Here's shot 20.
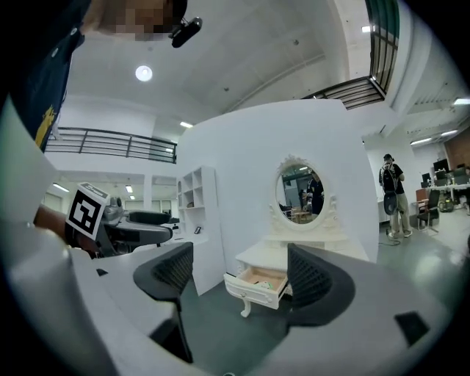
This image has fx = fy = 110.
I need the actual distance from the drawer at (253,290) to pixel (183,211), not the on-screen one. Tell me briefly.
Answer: I'd say 210 cm.
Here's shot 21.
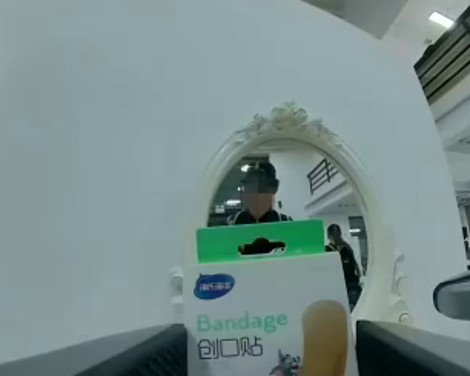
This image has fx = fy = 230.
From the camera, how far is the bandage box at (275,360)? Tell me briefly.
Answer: Looks like 9 cm.
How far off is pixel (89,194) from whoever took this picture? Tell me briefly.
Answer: Its depth is about 63 cm.
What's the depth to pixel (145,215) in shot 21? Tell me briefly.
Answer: Its depth is about 61 cm.
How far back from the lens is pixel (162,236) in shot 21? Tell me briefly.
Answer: I'd say 59 cm.
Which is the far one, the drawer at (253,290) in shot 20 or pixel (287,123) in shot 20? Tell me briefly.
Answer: Probably pixel (287,123) in shot 20.
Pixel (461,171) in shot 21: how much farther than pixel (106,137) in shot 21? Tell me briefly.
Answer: 249 cm.
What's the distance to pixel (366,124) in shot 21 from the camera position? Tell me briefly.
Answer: I'd estimate 72 cm.
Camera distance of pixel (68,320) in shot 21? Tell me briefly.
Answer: Pixel (68,320) in shot 21 sits about 53 cm away.
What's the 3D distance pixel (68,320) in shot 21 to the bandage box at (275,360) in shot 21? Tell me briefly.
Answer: Best guess: 71 cm.
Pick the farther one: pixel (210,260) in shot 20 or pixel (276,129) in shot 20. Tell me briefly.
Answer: Pixel (210,260) in shot 20.
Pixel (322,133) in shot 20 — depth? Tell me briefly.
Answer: 85 cm from the camera.
